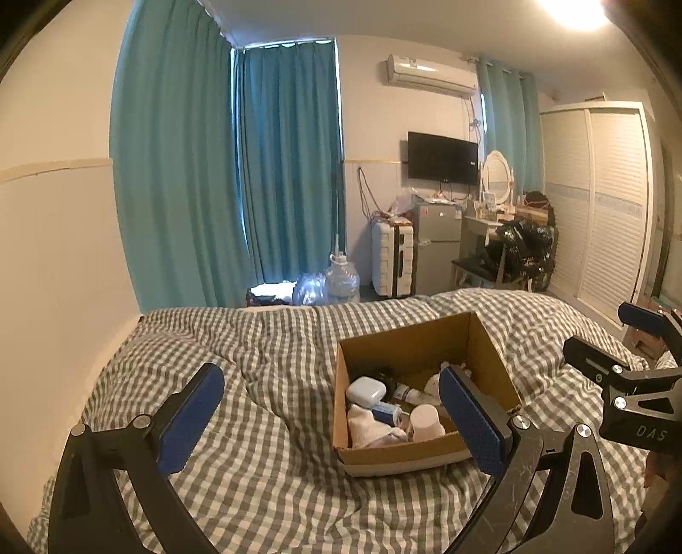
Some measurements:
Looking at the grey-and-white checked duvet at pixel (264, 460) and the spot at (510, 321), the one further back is the spot at (510, 321).
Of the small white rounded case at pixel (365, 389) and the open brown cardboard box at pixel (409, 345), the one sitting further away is the open brown cardboard box.
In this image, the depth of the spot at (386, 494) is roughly 0.25 m.
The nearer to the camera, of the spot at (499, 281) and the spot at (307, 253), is the spot at (499, 281).
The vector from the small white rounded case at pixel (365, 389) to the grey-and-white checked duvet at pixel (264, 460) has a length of 0.17 m.
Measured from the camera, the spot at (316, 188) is 2.18 m away.
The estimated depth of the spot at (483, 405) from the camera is 0.08 m.
